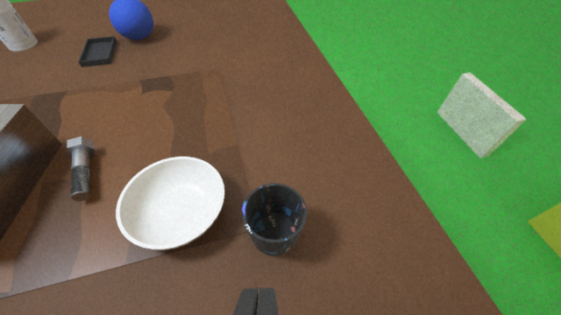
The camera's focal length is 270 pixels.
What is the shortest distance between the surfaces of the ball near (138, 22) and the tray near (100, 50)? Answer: 0.5 in.
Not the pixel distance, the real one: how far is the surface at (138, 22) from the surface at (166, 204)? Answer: 13.4 in.
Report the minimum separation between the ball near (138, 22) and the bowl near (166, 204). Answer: 11.8 in.
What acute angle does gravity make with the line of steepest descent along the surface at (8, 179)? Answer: 0 degrees.
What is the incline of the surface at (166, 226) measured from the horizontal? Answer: 0 degrees.
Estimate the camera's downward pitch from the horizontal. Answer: 52 degrees.
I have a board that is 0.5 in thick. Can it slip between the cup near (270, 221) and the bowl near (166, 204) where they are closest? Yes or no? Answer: Yes.
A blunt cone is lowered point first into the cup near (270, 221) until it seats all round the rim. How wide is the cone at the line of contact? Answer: 2.0 in.
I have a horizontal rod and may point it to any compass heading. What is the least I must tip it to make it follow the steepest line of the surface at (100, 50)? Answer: 0 degrees.
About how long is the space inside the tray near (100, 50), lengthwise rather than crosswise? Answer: 2.7 in.
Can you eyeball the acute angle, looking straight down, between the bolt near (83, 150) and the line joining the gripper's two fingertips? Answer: 67 degrees.
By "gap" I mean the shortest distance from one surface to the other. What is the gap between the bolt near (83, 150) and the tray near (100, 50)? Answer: 7.4 in.
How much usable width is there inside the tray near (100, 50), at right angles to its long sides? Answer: 1.6 in.
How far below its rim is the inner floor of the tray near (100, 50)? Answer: 0.3 in.
